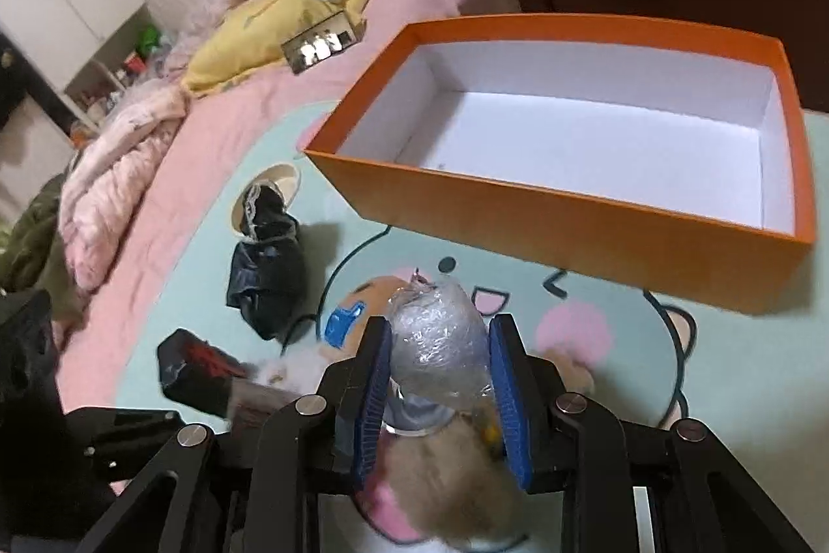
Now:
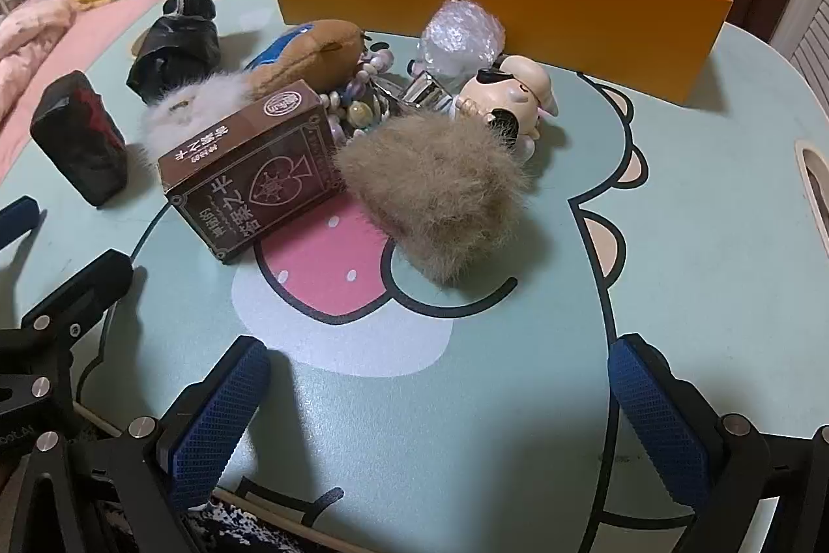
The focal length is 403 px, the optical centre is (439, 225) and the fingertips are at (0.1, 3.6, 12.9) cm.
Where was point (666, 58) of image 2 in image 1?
[744, 276]
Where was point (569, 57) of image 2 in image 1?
[630, 277]
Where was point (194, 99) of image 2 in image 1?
[286, 374]
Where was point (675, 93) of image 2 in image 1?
[751, 306]
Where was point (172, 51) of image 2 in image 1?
[256, 291]
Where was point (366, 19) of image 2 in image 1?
[431, 229]
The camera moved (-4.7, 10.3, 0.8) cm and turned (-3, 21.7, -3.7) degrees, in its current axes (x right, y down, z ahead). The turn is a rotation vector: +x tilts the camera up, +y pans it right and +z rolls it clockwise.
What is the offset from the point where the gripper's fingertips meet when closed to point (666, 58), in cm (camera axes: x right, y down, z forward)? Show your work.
In image 1: (744, 276)
Lens distortion: too large to triangulate
Depth ≈ 16.0 cm
Right of the camera ≈ 11.0 cm
Down from the camera ≈ -8.1 cm
Offset = (right, down, depth) − fingertips = (11.0, -8.1, 16.0) − (0.1, 3.6, 12.9) = (10.9, -11.7, 3.1) cm
Would the fingertips close on that exact spot? no
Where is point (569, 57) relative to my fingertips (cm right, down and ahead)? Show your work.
In image 1: (630, 277)
Lens distortion: too large to triangulate
Depth ≈ 18.3 cm
Right of the camera ≈ 6.5 cm
Down from the camera ≈ -8.5 cm
Offset = (right, down, depth) − fingertips = (6.5, -8.5, 18.3) − (0.1, 3.6, 12.9) = (6.4, -12.1, 5.4) cm
Would the fingertips close on that exact spot? no
